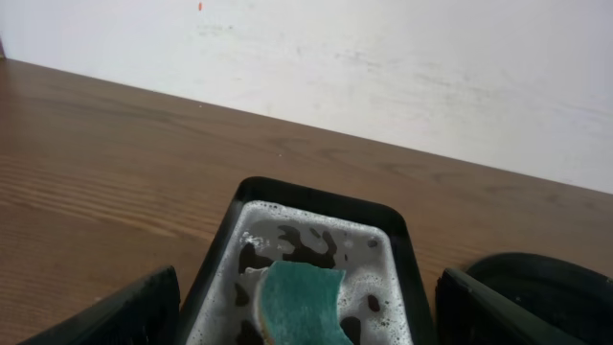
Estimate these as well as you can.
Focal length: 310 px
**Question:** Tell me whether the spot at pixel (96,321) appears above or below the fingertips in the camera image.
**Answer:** below

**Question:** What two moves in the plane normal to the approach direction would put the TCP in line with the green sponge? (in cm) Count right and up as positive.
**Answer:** [-1, -12]

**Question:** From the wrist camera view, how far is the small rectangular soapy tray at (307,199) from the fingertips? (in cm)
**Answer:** 26

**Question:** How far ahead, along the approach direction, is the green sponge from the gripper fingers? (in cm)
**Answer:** 11

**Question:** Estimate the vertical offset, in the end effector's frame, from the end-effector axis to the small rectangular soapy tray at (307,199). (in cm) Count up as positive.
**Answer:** -11

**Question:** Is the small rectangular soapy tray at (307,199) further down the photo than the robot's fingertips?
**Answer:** no

